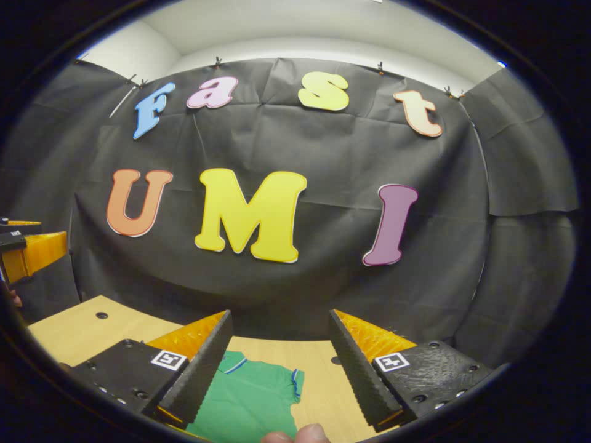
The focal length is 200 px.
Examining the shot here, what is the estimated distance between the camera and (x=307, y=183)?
2.023 feet

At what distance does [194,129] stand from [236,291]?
0.707 meters

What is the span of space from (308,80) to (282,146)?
46.6 centimetres

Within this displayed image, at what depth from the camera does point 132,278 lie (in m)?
0.556

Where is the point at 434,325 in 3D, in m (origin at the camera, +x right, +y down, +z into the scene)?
(0.565, 0.459, 0.529)

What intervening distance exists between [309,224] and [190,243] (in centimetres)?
40.1

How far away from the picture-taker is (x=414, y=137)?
657 mm

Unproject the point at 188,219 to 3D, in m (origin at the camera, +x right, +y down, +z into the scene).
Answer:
(-0.361, -0.010, 0.597)

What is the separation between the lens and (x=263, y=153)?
2.041 feet

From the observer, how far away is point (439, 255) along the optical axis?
24.03 inches

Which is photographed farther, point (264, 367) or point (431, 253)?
point (431, 253)

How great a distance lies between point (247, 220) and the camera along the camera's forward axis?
600 mm

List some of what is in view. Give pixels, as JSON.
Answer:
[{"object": "shirt", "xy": [250, 403]}, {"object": "tabletop", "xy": [77, 335]}]

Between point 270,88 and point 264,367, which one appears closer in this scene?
point 264,367

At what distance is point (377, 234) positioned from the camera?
0.608 meters

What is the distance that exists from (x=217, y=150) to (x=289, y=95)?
1.282 ft

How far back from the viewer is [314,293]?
0.618m
